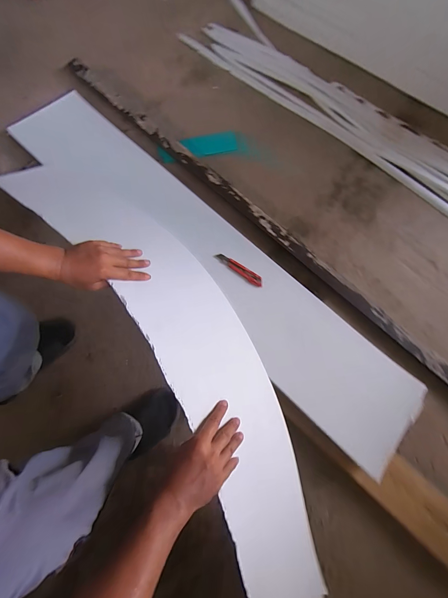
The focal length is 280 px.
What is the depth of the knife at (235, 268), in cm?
92.4
